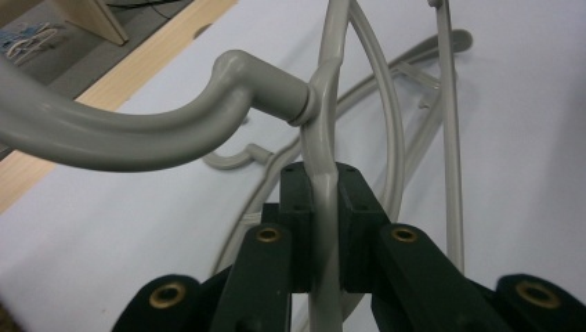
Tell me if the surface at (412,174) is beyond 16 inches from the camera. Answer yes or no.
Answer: No.
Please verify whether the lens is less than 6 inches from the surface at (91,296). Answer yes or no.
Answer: No.
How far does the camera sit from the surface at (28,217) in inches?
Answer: Roughly 11.2 inches.
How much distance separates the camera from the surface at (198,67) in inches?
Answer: Roughly 14.0 inches.
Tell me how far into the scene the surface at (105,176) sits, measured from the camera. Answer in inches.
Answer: Roughly 11.7 inches.
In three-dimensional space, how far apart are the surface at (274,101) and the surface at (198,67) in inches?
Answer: Roughly 12.4 inches.
